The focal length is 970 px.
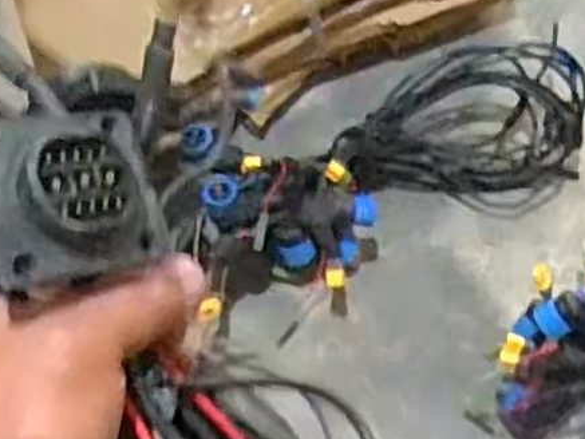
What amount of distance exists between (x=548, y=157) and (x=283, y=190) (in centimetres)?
27.3

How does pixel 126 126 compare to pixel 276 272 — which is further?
pixel 276 272

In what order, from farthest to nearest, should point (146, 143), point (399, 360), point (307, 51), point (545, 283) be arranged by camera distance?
point (307, 51), point (399, 360), point (545, 283), point (146, 143)

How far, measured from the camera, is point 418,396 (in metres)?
0.867

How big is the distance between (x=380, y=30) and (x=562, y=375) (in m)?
0.418

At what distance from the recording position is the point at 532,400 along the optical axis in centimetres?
80.7

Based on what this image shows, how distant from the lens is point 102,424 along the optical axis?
29.1 centimetres

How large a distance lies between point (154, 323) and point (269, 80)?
70.3cm

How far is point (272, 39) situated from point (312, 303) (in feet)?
0.870

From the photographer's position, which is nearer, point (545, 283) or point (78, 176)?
point (78, 176)

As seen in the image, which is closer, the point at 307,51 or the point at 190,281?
the point at 190,281

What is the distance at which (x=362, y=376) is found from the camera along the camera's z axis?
876mm

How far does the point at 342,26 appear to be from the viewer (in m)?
0.999

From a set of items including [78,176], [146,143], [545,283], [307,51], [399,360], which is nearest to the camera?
[78,176]

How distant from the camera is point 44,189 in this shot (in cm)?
28.1

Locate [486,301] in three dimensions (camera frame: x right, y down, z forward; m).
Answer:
(0.184, 0.078, 0.906)

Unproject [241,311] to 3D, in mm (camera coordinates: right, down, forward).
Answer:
(-47, 86, 918)

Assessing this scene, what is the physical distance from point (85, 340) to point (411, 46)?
0.812 metres

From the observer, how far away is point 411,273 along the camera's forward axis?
0.931 m

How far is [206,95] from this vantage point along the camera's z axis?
3.137 feet

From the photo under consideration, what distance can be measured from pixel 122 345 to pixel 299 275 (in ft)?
2.014

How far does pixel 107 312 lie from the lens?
0.295 meters

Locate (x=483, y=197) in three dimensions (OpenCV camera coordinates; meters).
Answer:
(0.191, -0.022, 0.953)
